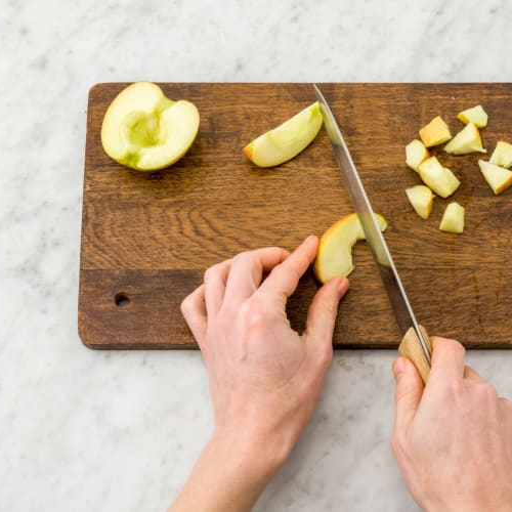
What width must the gripper clear to close on the apple slice @ (147, 128)? No need to be exact. Spell it out. Eight centimetres.
Estimate the distance between the camera and the wooden cutting board @ (304, 202). No need to be exact. Spell it out. Eighty-eight centimetres.
